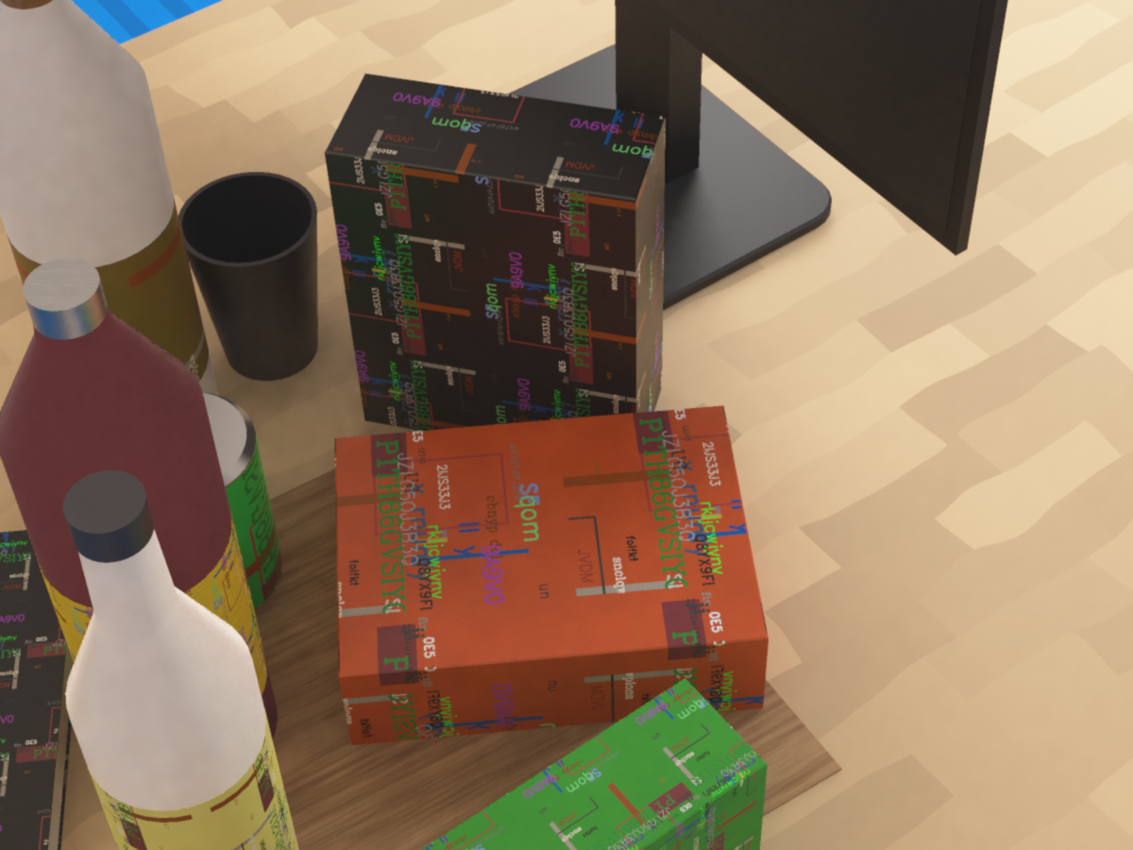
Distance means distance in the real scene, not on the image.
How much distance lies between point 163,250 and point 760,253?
0.38 meters

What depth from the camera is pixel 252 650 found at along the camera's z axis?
968mm

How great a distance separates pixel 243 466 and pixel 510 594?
14.7cm

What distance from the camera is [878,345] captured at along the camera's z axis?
47.16 inches

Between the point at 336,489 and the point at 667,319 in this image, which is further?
the point at 667,319

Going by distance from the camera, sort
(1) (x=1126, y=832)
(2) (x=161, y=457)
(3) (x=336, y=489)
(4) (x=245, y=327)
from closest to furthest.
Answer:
1. (2) (x=161, y=457)
2. (1) (x=1126, y=832)
3. (3) (x=336, y=489)
4. (4) (x=245, y=327)

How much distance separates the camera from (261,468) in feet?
3.38

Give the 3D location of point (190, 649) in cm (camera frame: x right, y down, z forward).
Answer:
(-14.6, 8.7, 78.8)

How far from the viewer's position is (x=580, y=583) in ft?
3.31

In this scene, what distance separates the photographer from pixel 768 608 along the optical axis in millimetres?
1071

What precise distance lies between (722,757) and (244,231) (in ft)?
1.49

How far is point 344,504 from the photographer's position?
3.430ft

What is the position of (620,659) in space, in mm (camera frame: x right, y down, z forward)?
(26, 114, 984)

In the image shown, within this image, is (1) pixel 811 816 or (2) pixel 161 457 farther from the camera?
(1) pixel 811 816

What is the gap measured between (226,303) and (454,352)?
0.449ft

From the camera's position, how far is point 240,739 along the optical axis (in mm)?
819

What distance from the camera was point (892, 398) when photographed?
3.837 feet
